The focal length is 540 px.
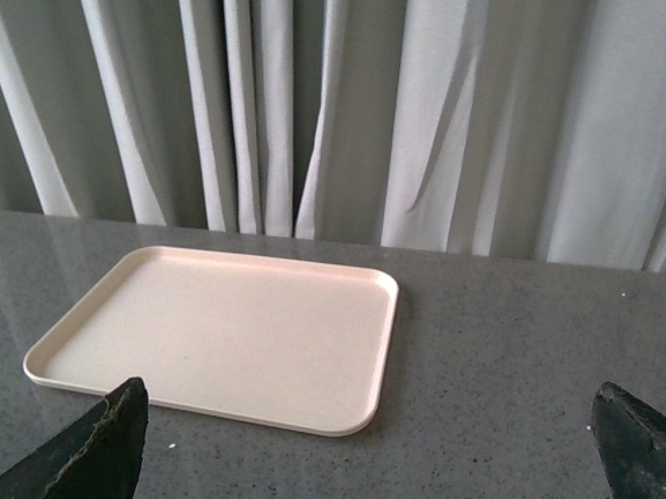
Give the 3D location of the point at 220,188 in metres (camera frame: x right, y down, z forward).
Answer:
(-0.134, -0.073, 0.643)

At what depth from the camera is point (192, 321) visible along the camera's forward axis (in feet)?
1.687

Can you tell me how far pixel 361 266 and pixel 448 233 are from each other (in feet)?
0.340

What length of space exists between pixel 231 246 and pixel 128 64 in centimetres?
22.9

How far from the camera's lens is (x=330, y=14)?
1.660 ft

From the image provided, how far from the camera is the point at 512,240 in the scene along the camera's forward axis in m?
0.627

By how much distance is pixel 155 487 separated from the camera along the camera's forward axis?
354mm

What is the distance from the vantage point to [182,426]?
1.311 feet

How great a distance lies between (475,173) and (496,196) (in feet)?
0.121

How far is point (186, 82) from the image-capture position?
2.017 ft

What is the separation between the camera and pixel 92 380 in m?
0.443

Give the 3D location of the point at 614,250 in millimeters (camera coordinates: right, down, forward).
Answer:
(304, 1, 582)

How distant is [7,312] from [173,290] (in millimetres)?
163

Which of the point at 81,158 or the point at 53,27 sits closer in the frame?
the point at 53,27

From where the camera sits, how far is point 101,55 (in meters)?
0.581

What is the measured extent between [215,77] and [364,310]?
0.965ft

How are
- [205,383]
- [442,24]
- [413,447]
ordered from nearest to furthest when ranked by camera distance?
[413,447] → [205,383] → [442,24]

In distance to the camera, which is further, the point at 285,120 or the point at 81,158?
the point at 81,158

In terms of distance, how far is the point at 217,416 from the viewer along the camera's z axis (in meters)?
0.410

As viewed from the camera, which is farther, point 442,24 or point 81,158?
point 81,158

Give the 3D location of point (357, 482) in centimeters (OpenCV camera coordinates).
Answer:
(1.7, 15.9, 35.9)

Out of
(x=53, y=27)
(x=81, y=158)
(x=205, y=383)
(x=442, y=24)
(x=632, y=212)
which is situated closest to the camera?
(x=205, y=383)

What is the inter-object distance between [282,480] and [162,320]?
0.732 feet
